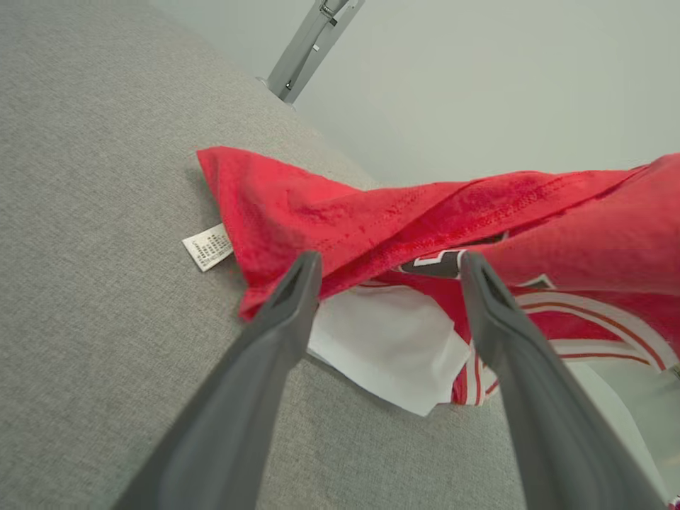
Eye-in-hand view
Query: Report the depth value at the small white care label seen at (207, 249). In inches, please.
Result: 9.0
Query: Let me check the distance from the small white care label seen at (207, 249) to pixel (353, 369). In inches, please.
Result: 4.7
Query: Quick check: how far is pixel (333, 129) from pixel (140, 335)? In inches, please.
Result: 24.0
Query: What is the depth value of pixel (140, 335)? In inches, please.
Result: 7.2
Query: Does pixel (619, 103) lie beyond 50 in of the camera? True or false?
Result: false
